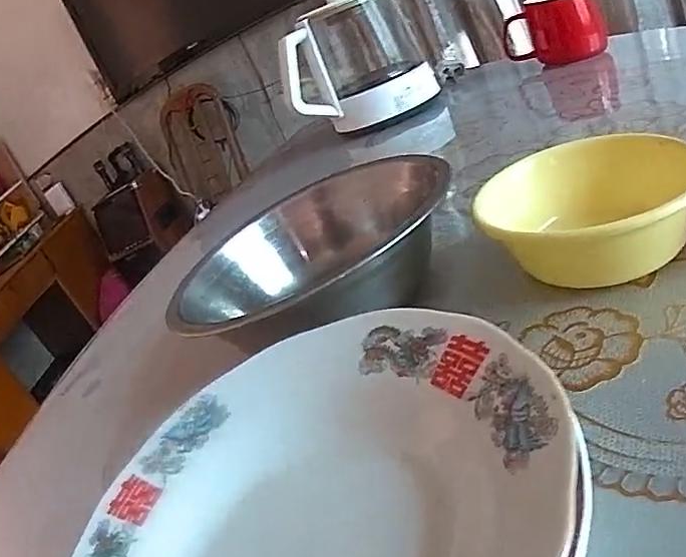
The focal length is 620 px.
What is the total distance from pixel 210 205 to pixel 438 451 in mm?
2394

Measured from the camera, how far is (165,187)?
2.614 metres

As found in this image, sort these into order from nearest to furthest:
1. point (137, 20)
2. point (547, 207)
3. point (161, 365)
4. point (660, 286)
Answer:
point (660, 286) < point (547, 207) < point (161, 365) < point (137, 20)

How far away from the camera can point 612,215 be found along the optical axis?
0.306 metres

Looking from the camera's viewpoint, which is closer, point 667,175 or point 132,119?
point 667,175

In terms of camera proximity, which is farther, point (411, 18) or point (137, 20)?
point (137, 20)

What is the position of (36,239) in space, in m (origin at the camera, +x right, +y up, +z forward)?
(-1.505, 0.290, 2.780)

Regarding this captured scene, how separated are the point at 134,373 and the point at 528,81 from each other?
0.496 m

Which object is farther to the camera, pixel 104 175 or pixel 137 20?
pixel 104 175

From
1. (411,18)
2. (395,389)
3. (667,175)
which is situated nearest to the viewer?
(395,389)

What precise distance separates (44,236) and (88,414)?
106.04 inches

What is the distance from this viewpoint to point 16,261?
2.715 m

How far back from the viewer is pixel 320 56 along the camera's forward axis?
678 mm

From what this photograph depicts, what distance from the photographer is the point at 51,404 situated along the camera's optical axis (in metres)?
0.511

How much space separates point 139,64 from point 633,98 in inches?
90.11

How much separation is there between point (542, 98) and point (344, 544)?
1.657 ft

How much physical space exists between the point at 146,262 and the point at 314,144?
2057 mm

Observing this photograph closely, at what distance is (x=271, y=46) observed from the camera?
2.171 meters

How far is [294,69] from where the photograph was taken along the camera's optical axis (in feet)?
2.215

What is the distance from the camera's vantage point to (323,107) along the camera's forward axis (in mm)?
702

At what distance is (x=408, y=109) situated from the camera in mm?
691

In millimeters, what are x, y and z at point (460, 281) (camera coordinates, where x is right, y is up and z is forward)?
(62, -1, 324)

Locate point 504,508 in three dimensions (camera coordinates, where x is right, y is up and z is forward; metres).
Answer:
(0.042, -0.060, 0.150)
